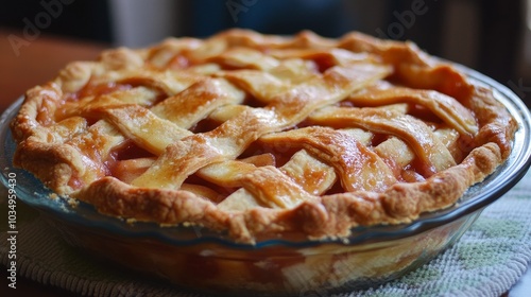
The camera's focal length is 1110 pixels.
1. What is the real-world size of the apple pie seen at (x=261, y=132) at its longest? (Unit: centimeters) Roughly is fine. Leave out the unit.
24
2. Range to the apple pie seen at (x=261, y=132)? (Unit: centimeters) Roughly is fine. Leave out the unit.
52
